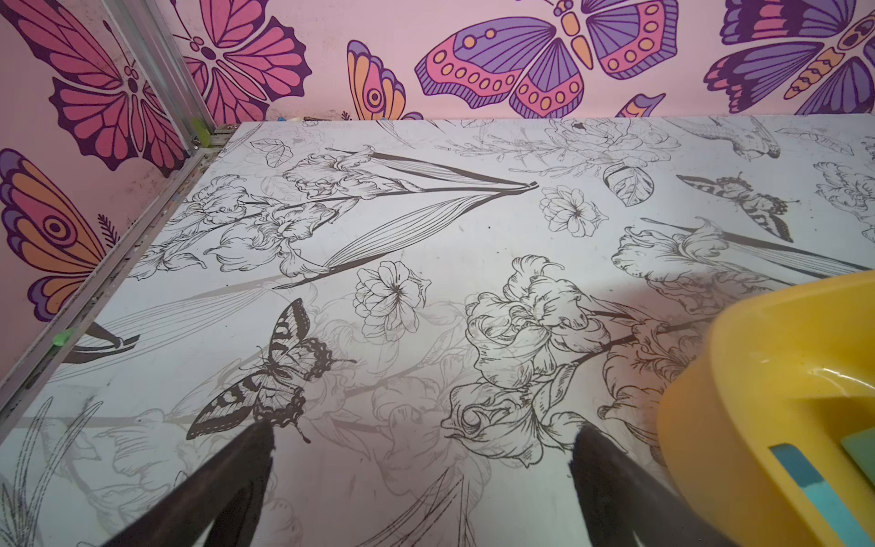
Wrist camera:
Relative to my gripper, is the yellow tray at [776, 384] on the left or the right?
right

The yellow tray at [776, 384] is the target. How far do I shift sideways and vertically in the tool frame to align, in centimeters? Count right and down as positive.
[19.8, 4.5]

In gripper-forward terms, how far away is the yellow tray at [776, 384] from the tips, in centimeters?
6.5

